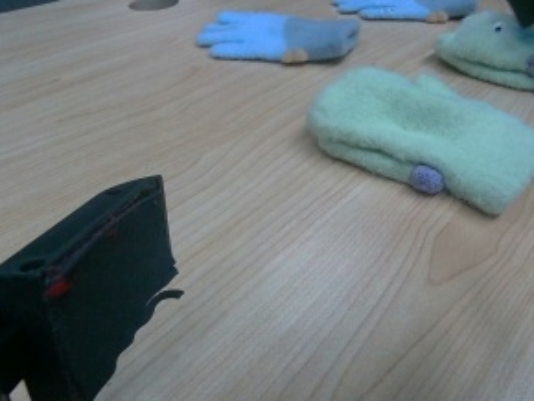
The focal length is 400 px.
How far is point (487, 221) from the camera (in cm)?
17.6
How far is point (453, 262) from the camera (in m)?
0.159
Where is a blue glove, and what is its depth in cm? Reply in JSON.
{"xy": [249, 35], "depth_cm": 31.9}
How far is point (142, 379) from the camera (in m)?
0.123
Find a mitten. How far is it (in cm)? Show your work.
Location: (394, 124)
Edges: (322, 93), (532, 176)
Apparent size = √((532 − 322)² + (176 − 93)²) = 226 px
Real size ≈ 10.7 cm
Distance = focal length × real size / apparent size = 400 × 10.7 / 226 = 18.9 cm
